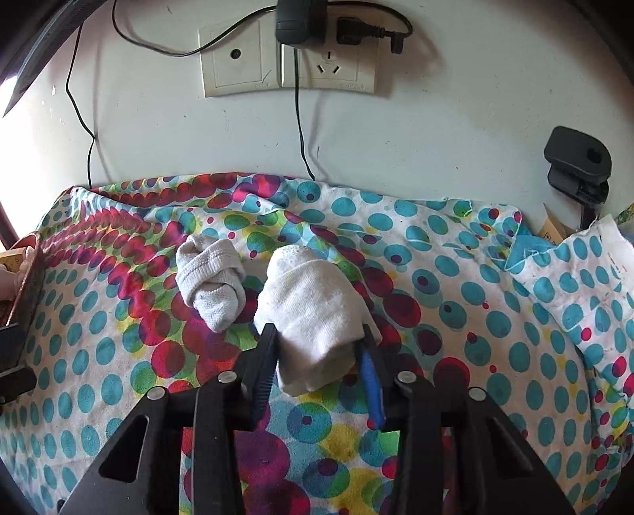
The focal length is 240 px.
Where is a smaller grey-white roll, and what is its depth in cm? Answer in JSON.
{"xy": [211, 277], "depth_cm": 14.4}
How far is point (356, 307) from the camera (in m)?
0.113
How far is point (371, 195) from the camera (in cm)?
24.1
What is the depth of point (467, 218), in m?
0.241
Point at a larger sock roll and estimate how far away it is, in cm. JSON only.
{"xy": [312, 312], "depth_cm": 10.7}
